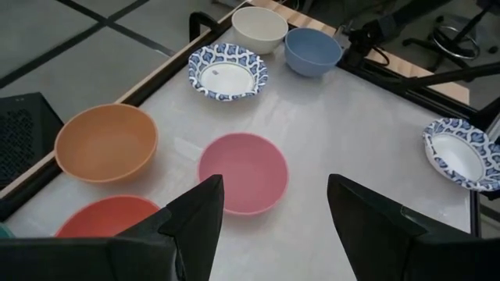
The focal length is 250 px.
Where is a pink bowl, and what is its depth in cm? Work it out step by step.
Pixel: (243, 172)
Endpoints: (218, 138), (273, 206)
Apparent size = √((273 - 218)² + (206 - 138)²) = 87 px
Physical size ≈ 14.7 cm
Distance from the camera = focal length × physical size / apparent size = 250 × 14.7 / 87 = 42.2 cm
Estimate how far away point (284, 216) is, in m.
0.455
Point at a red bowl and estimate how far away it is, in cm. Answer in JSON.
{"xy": [105, 217], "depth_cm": 36.6}
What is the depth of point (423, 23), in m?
2.508
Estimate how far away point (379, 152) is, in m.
0.581
